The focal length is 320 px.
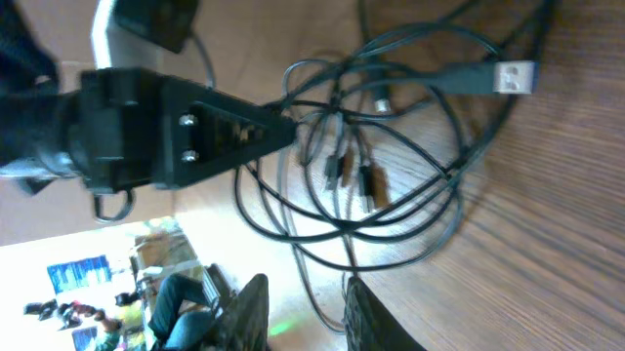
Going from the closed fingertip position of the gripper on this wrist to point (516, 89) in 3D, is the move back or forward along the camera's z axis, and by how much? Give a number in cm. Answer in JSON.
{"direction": "forward", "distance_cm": 3.2}

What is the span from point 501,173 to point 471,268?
58 millimetres

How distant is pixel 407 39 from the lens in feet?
0.605

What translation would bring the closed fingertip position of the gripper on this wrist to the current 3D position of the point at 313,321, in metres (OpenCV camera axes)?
(0.005, 0.120, 0.238)

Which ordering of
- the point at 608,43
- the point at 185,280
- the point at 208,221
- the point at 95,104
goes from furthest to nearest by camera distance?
the point at 185,280 → the point at 208,221 → the point at 95,104 → the point at 608,43

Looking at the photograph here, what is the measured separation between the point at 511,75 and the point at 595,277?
0.092 metres

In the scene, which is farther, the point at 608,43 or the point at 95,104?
the point at 95,104

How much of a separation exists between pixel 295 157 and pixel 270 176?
0.211ft

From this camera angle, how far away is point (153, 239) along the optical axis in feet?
7.926

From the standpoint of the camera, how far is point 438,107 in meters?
0.181

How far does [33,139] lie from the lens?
188 mm

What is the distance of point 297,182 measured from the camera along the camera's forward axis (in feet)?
1.057

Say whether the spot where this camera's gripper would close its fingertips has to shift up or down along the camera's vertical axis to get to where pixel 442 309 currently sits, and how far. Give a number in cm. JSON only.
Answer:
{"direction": "down", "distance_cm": 5.0}

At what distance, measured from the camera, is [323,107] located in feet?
0.882

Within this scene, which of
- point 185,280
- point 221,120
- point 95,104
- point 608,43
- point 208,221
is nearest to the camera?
point 608,43

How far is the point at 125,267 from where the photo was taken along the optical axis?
2255 mm

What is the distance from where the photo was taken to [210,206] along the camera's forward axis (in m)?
0.600

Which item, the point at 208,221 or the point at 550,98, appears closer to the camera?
the point at 550,98

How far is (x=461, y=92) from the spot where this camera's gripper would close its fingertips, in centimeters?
11.7

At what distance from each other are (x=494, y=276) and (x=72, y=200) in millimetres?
879

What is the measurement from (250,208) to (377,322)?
0.383 meters

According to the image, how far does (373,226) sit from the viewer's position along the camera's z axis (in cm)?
23.4

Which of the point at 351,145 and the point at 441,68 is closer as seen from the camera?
the point at 441,68

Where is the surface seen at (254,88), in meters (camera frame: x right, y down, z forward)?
(-0.065, -0.102, 0.374)

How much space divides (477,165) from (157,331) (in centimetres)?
199.1

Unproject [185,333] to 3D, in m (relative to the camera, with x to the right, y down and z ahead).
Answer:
(-0.608, 0.779, 1.534)

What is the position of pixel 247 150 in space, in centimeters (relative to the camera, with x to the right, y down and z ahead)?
(-3.8, -1.5, 19.3)
